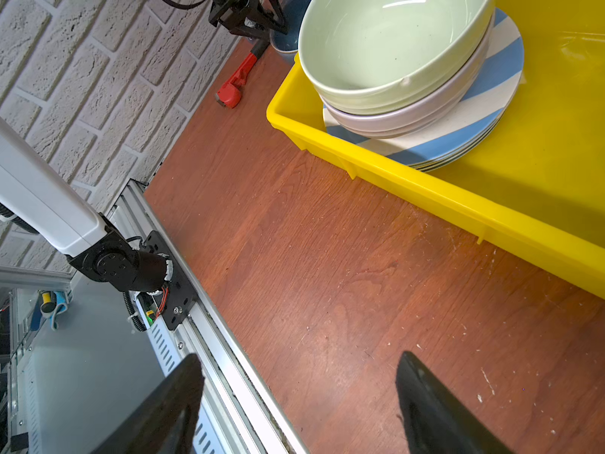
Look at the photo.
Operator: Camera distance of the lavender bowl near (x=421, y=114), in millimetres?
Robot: about 216mm
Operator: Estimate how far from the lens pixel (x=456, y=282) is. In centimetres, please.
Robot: about 25.7cm
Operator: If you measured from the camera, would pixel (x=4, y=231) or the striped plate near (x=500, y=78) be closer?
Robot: the striped plate near (x=500, y=78)
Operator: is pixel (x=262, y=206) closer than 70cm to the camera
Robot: yes
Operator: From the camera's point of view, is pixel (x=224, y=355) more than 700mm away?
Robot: no
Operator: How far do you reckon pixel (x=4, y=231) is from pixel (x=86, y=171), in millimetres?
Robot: about 203mm
